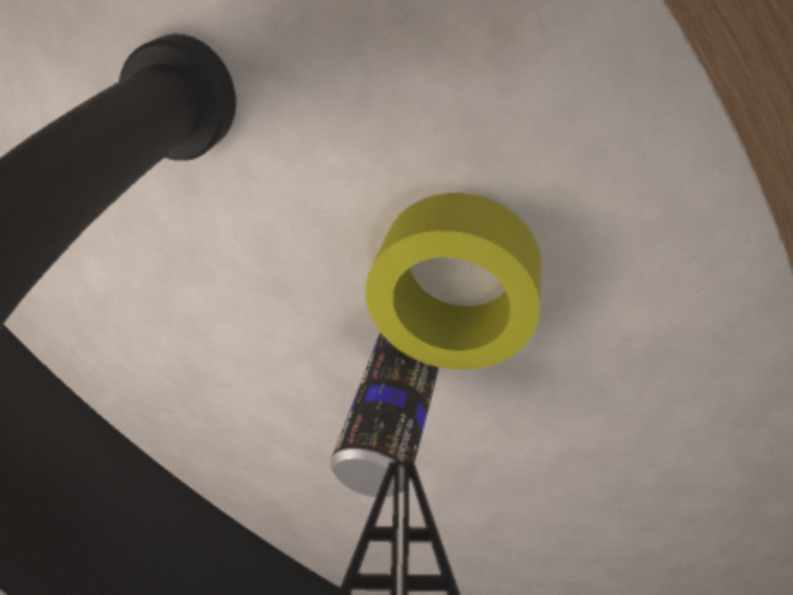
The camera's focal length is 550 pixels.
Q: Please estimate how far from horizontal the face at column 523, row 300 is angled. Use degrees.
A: 0
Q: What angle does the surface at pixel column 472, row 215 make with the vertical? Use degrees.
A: 0
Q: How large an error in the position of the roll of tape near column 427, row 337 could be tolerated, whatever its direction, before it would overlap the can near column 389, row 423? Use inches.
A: 0.2
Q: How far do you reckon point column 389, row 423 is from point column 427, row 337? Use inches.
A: 2.6
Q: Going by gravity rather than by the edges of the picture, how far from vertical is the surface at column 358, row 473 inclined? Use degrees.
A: 90
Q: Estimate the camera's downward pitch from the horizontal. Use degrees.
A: 49
